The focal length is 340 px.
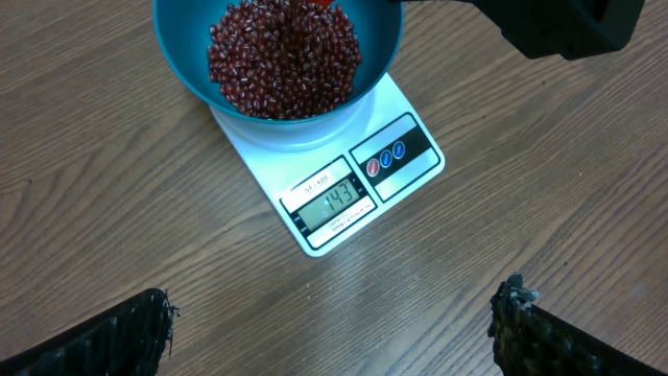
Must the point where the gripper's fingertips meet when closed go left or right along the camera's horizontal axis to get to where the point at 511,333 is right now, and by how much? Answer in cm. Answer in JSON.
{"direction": "right", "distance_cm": 4.7}

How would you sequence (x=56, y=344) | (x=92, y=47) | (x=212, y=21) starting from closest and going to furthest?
(x=56, y=344) < (x=212, y=21) < (x=92, y=47)

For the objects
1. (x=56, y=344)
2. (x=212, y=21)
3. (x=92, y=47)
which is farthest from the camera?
(x=92, y=47)

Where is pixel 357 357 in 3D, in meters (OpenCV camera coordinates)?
(0.019, 0.145, 0.291)

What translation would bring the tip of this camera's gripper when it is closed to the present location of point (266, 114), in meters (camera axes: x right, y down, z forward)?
(-0.052, -0.091, 0.165)

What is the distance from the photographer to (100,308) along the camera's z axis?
0.281 metres

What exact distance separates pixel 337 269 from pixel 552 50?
23.9 centimetres

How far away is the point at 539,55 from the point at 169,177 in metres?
0.292

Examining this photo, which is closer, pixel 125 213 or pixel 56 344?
pixel 56 344

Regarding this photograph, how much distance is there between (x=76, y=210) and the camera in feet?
0.959

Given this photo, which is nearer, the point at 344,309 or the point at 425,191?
the point at 344,309

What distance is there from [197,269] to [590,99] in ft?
1.369

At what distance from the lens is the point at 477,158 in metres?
0.326

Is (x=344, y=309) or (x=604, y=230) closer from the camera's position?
(x=344, y=309)

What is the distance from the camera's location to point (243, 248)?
29.8 centimetres

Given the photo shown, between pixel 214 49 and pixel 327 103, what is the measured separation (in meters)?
0.102

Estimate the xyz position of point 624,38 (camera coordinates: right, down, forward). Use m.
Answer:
(0.077, -0.040, 0.089)

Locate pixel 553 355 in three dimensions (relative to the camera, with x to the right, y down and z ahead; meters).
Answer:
(0.046, 0.035, 0.071)

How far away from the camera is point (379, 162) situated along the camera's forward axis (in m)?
0.299

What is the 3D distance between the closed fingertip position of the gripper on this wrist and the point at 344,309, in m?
0.213

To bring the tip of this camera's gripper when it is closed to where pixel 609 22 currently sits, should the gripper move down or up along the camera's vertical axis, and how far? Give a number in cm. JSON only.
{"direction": "up", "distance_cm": 7.6}

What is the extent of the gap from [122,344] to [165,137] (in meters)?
0.269

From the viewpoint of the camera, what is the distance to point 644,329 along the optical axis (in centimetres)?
31.2

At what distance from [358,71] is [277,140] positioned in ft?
0.293

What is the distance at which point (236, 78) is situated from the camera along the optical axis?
26.7 cm

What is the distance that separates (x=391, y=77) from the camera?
0.333 metres

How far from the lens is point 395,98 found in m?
0.305
